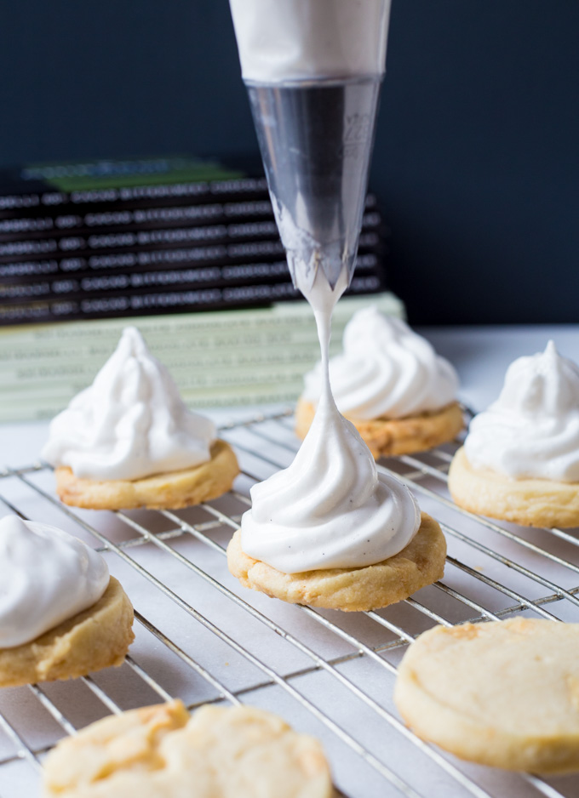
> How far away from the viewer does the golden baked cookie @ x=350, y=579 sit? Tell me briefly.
Looks like 410mm.
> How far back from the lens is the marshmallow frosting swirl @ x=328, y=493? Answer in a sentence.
It's about 419mm away.
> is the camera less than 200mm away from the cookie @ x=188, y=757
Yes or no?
No.
